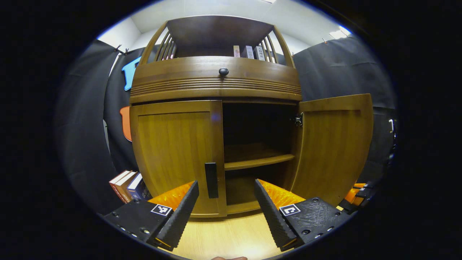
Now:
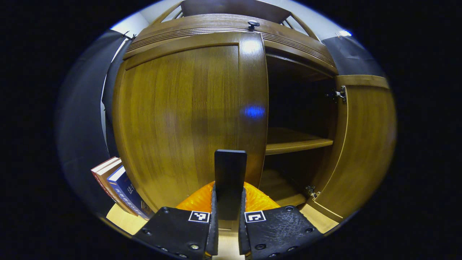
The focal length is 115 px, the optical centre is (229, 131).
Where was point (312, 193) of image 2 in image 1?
hidden
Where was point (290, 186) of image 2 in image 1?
hidden
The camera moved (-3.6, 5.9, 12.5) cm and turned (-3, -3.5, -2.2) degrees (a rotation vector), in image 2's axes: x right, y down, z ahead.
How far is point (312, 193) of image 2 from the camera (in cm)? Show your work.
Match in image 1: hidden, so can't triangulate
Depth by eye ≈ 27.6 cm
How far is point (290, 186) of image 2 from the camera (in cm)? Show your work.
Match in image 1: hidden, so can't triangulate
Depth by eye ≈ 42.0 cm
